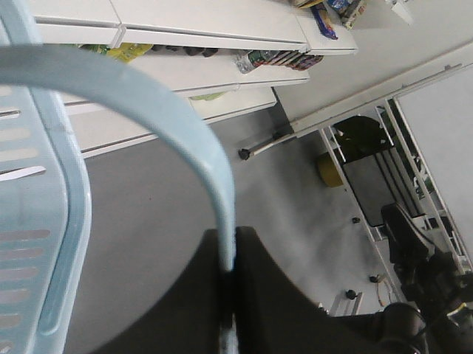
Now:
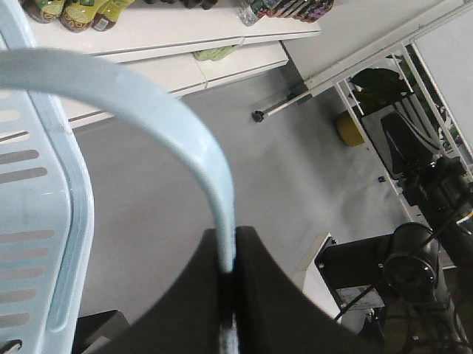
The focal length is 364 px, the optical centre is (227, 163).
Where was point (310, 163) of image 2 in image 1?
[290, 202]
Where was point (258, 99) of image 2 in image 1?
[245, 136]
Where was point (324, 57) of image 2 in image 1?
[310, 101]
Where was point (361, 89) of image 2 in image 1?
[342, 134]
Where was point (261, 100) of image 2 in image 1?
[248, 138]
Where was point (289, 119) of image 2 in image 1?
[273, 158]
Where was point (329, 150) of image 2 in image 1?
[310, 190]
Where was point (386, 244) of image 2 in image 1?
[378, 323]
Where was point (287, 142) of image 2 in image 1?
[270, 181]
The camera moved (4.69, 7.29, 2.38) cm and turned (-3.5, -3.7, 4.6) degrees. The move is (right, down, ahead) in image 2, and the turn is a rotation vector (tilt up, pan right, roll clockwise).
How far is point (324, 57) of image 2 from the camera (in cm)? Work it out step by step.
Same point in image 1: (310, 101)
Lens distortion: small
Corrected for the turn = (310, 101) rotated by (3.5, 3.7, -4.6) degrees = (330, 69)
Shift in y = 69 - 57 = 12 px
Pixels from centre = 69 - 163 = -94 px
Depth = (focal length · move down - pixels from centre · move ahead) / shift = (364 · 7.29 - (-94) · 2.38) / 12 = (2653.56 - (-223.72)) / 12 = 2877.28 / 12 = 239.8 cm
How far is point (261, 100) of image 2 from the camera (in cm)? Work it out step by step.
Same point in image 1: (248, 138)
Lens distortion: small
Corrected for the turn = (248, 138) rotated by (3.5, 3.7, -4.6) degrees = (269, 113)
Shift in y = 113 - 100 = 13 px
Pixels from centre = 113 - 163 = -50 px
Depth = (focal length · move down - pixels from centre · move ahead) / shift = (364 · 7.29 - (-50) · 2.38) / 13 = (2653.56 - (-119)) / 13 = 2772.56 / 13 = 213.3 cm
